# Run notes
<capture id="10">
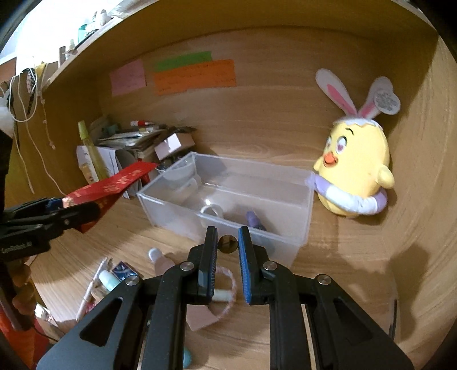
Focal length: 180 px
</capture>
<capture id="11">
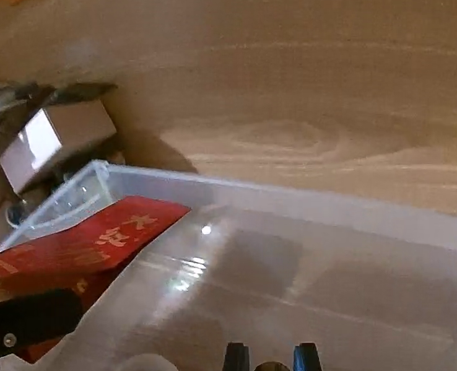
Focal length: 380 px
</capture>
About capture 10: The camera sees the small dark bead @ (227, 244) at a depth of 119 millimetres.
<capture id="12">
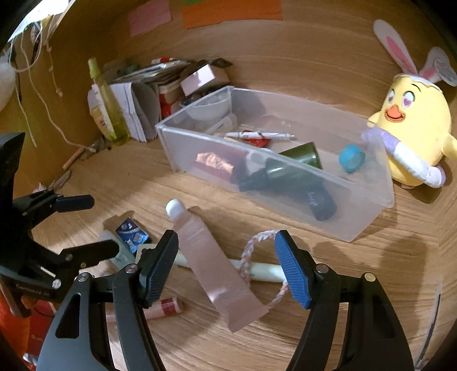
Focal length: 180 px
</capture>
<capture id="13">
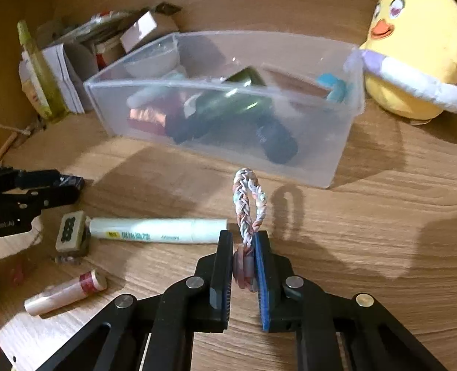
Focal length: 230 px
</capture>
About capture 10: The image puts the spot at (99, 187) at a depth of 162 millimetres.
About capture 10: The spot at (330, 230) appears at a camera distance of 260 millimetres.
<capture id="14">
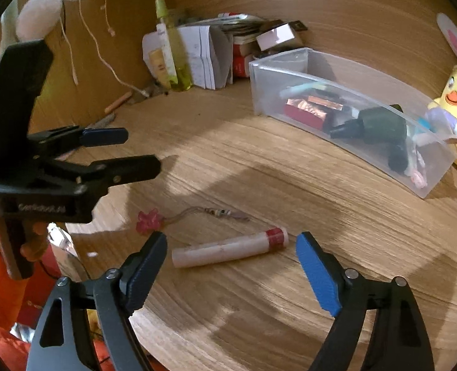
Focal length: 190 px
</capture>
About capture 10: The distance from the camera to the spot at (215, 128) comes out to 403 millimetres.
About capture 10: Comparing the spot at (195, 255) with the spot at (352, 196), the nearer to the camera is the spot at (195, 255).
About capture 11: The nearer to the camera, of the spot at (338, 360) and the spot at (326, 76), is the spot at (338, 360).
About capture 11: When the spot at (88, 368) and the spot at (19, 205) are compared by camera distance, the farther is the spot at (19, 205).
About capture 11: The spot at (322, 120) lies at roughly 264 millimetres from the camera.
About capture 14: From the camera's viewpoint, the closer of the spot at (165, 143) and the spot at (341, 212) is the spot at (341, 212).
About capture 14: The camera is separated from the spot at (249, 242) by 126 millimetres.
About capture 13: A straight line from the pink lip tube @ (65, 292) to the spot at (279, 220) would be 162 millimetres long.
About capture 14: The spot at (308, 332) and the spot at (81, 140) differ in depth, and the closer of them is the spot at (308, 332).
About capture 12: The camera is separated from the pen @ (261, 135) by 262 millimetres.
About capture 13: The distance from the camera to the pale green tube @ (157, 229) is 142 millimetres.
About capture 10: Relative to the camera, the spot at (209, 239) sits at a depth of 101 millimetres.
